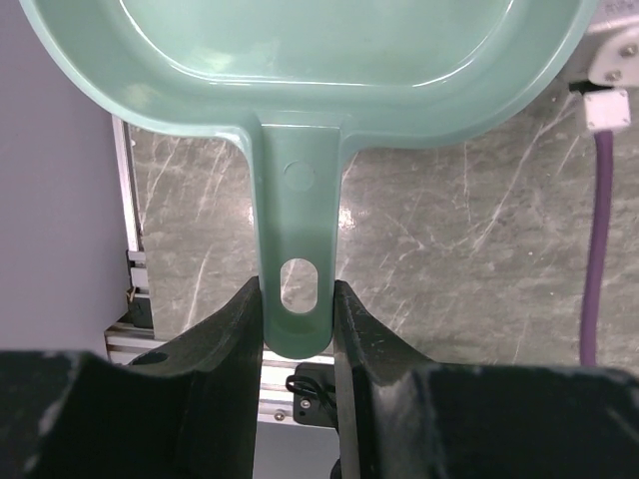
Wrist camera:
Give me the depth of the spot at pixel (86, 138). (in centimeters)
33.6 centimeters
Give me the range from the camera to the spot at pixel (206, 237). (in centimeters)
36.4 centimeters
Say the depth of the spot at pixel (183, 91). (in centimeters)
10.9 centimeters
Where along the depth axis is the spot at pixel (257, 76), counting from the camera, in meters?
0.114 meters
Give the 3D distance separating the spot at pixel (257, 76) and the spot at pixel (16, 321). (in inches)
11.7 inches
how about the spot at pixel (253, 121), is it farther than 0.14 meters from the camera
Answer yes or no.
no
